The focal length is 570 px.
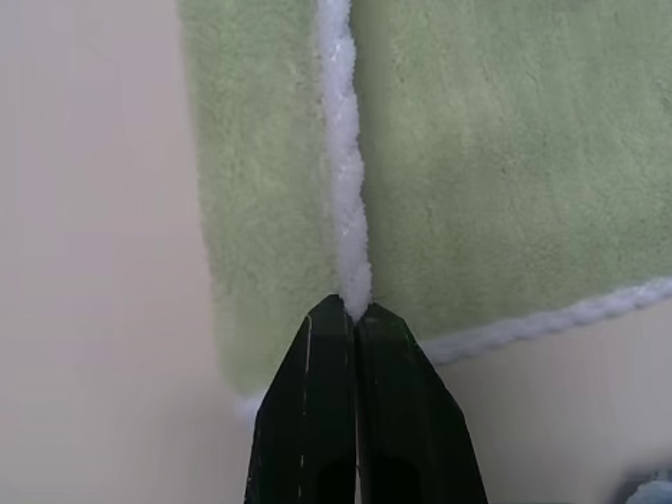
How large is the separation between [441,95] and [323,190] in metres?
0.05

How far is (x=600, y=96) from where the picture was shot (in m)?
0.19

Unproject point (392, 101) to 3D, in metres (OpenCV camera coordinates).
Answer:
(0.017, -0.047, 0.180)

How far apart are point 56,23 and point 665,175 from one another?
198 millimetres

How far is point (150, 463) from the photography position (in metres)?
0.17

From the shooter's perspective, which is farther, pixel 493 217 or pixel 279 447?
pixel 493 217

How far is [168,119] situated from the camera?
170mm

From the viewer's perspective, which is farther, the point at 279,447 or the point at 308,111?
the point at 308,111

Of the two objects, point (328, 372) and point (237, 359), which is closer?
point (328, 372)

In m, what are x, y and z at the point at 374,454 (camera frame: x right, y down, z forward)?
(0.006, 0.030, 0.083)

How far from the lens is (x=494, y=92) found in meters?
0.18

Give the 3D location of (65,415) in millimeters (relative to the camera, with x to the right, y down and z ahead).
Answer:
(-84, 51, 167)

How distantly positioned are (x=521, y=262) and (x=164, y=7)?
13.7 cm

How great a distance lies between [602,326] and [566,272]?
26 mm

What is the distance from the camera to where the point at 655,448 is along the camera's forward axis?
0.665 feet

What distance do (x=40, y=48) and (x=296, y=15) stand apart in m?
0.08

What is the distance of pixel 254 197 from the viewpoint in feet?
0.57

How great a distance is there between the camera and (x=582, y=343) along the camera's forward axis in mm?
197

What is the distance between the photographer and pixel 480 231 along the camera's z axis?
0.606 feet

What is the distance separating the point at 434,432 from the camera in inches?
3.39

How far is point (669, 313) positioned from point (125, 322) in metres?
0.18
